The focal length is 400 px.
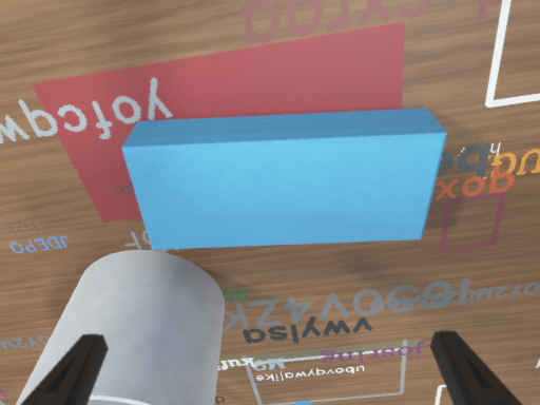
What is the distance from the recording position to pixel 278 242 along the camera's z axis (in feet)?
0.548

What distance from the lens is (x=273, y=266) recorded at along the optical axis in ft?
0.691

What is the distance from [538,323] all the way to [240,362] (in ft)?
0.612

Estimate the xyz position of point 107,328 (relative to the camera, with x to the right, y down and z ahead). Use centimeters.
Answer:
(-6.8, 5.2, 16.4)

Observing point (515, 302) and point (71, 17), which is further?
point (515, 302)

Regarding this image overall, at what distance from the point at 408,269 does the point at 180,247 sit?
4.80 inches

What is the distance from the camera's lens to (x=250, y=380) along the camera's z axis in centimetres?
27.5

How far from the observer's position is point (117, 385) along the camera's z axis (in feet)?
0.478

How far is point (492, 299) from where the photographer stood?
0.227m

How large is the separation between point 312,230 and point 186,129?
0.212 ft

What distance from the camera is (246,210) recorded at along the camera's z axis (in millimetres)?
157

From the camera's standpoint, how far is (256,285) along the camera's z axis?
219 mm

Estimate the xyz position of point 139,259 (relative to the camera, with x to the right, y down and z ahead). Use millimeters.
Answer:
(-65, 29, 197)

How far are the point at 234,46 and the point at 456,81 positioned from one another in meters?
0.086

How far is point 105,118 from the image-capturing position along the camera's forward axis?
0.161 m

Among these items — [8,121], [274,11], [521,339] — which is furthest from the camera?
[521,339]

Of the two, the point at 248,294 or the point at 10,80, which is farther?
the point at 248,294
